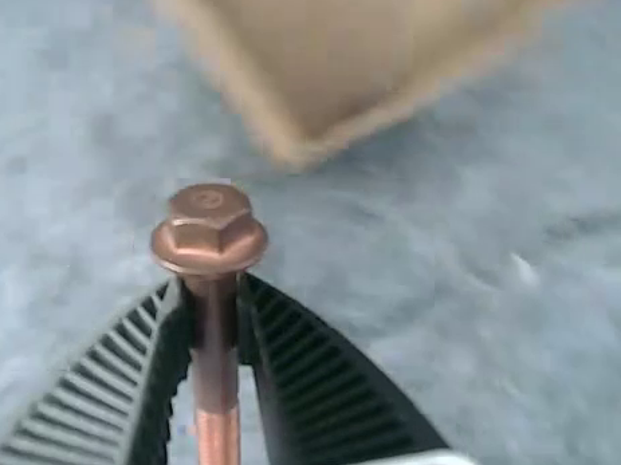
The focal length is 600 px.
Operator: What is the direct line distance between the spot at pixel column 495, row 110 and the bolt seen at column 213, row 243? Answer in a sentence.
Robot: The spot at pixel column 495, row 110 and the bolt seen at column 213, row 243 are 0.120 meters apart.
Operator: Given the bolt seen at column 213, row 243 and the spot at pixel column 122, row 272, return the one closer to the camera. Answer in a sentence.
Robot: Looking at the bolt seen at column 213, row 243 and the spot at pixel column 122, row 272, what sits nearer the lens is the bolt seen at column 213, row 243.
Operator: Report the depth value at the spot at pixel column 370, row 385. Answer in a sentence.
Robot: The spot at pixel column 370, row 385 appears at a camera distance of 0.099 meters.
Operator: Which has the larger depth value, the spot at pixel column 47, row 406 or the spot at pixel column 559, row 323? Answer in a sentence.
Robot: Between the spot at pixel column 47, row 406 and the spot at pixel column 559, row 323, the one lying at greater depth is the spot at pixel column 559, row 323.
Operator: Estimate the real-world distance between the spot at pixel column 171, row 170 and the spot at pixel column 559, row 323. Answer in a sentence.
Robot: Measured in 3D, the distance from the spot at pixel column 171, row 170 to the spot at pixel column 559, row 323 is 0.130 meters.
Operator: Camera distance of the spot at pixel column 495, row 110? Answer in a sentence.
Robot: The spot at pixel column 495, row 110 sits 0.193 meters from the camera.
